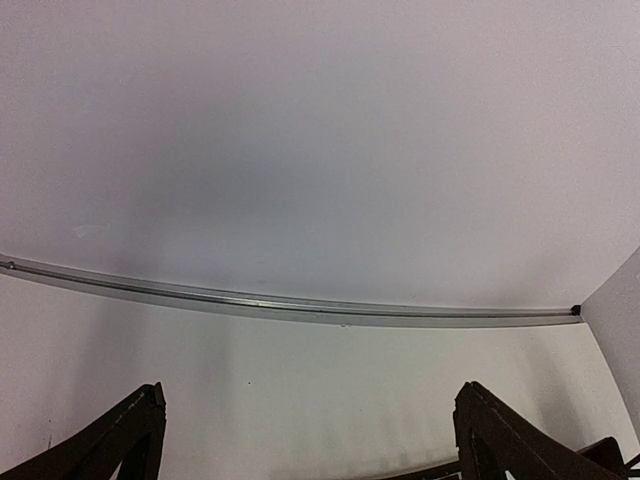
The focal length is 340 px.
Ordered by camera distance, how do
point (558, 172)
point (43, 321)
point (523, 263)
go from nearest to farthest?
point (43, 321) < point (558, 172) < point (523, 263)

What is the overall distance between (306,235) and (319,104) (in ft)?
0.50

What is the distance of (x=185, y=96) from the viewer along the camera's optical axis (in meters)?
0.25

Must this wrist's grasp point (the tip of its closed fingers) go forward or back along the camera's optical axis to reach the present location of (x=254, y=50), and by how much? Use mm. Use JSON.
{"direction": "forward", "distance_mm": 139}

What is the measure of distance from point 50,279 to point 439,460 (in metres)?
0.52

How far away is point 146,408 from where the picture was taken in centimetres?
8.2

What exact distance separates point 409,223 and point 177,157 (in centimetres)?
25.8

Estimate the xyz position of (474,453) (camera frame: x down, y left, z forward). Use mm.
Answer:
(64, -48, 78)

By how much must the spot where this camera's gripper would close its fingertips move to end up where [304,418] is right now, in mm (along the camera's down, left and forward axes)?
(141, 6, 230)

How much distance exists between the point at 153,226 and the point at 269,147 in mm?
158

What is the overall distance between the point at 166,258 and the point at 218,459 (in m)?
0.23

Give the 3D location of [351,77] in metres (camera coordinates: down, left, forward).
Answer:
(-0.128, -0.033, 0.256)

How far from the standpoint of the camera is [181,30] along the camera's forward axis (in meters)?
0.21

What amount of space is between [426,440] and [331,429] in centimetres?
11.9

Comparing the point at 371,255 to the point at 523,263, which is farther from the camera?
the point at 523,263

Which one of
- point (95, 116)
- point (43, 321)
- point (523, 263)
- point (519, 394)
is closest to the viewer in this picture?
point (95, 116)

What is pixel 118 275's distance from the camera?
0.39 meters

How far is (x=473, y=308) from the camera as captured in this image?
21.20 inches

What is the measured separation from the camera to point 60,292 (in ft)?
1.08

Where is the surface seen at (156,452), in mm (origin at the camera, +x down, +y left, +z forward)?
(67, 47, 82)

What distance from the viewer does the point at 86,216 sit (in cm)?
32.0

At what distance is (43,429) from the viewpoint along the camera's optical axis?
21.9 cm

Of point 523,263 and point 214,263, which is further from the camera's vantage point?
point 523,263

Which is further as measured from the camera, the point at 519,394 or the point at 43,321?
the point at 519,394

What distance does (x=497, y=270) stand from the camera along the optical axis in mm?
472

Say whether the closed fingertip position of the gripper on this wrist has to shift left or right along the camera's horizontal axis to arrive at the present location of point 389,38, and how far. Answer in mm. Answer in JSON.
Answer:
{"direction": "right", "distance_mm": 62}

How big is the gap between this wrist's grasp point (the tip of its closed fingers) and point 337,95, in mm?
243
